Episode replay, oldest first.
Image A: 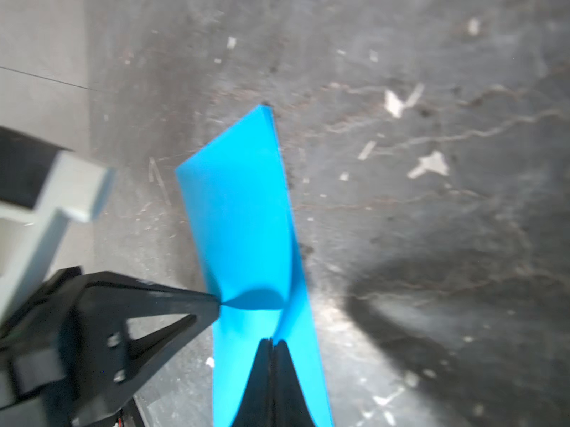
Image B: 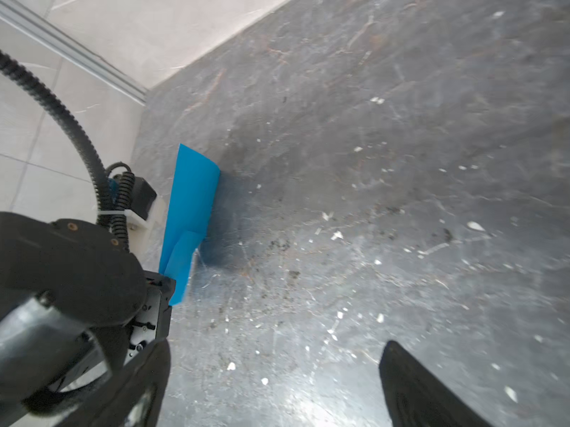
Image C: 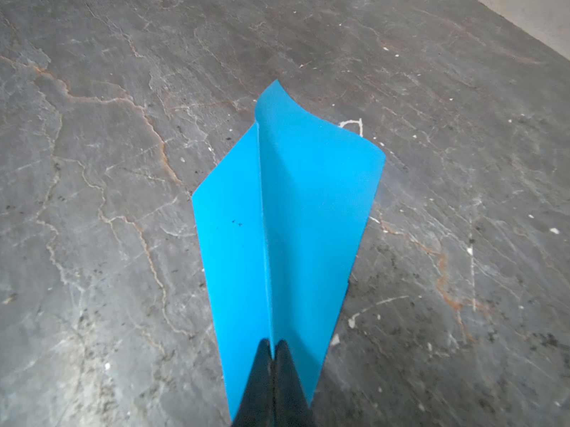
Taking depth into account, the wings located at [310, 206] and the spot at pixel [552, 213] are 7 in apart.
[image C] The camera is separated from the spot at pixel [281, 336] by 4 in.
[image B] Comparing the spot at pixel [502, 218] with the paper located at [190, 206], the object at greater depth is the paper located at [190, 206].
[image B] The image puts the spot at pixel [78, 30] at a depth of 21 in.
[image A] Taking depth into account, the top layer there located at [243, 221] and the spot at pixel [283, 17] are 4 in apart.
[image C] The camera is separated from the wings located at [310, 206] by 6 in.
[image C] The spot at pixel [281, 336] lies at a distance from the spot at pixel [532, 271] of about 6 in.
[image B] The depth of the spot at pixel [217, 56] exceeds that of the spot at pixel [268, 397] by 9 in.
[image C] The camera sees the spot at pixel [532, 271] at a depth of 6 in.
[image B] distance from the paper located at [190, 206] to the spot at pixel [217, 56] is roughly 13 in
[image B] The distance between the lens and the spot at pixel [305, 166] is 12 in.
